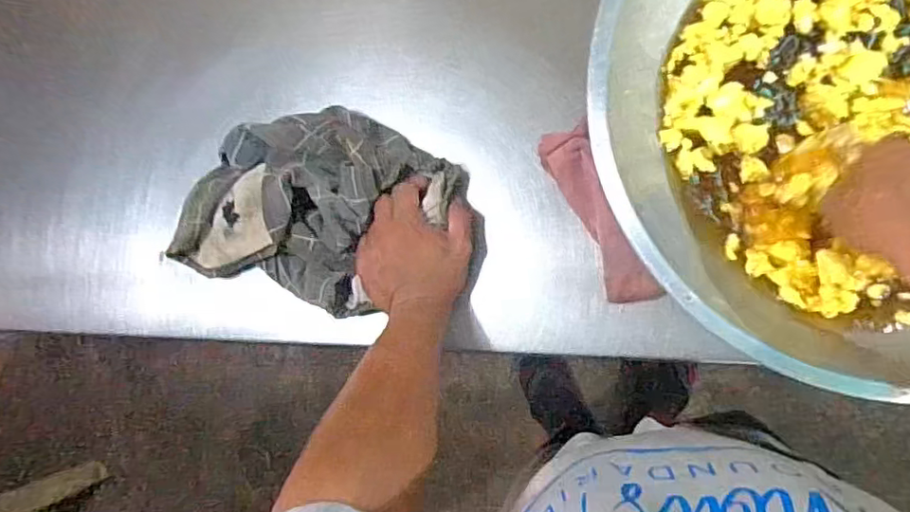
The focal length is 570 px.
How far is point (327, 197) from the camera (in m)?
0.542
